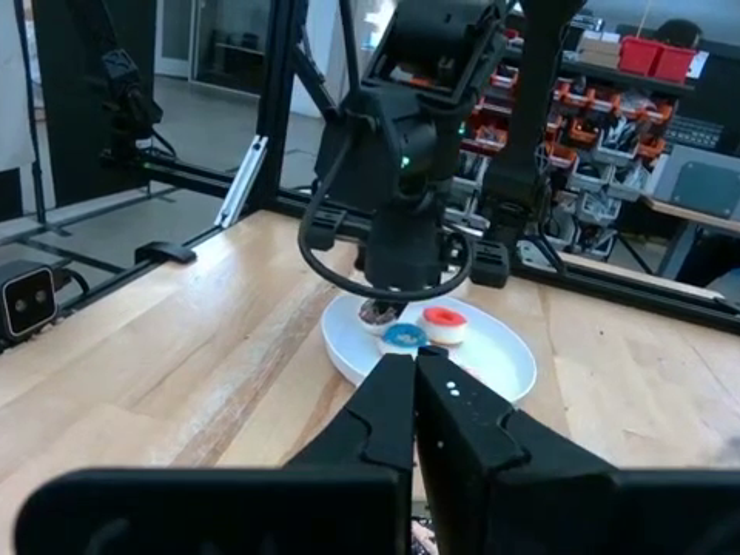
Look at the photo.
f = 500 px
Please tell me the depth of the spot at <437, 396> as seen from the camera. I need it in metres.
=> 0.079 m
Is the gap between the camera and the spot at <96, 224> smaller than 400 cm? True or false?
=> true
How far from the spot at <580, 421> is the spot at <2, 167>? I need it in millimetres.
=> 2488 mm
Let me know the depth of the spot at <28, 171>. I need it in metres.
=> 2.234 m
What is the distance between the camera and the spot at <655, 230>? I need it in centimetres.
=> 223.8 cm
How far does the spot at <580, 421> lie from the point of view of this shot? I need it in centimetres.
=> 42.0 cm
